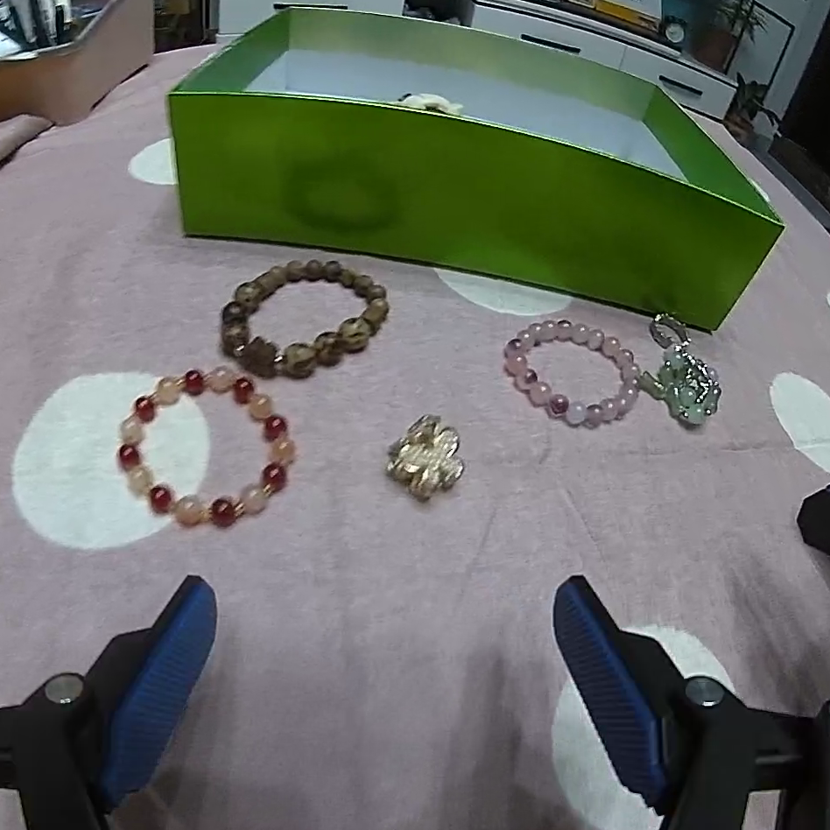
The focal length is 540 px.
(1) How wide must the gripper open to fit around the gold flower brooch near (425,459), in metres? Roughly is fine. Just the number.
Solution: 0.02
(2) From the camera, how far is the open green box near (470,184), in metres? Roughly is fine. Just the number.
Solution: 0.20
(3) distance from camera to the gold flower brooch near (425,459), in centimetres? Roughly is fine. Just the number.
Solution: 16
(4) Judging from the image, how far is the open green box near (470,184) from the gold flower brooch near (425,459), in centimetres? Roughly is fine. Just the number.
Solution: 11
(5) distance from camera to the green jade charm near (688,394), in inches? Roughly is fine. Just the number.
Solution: 8
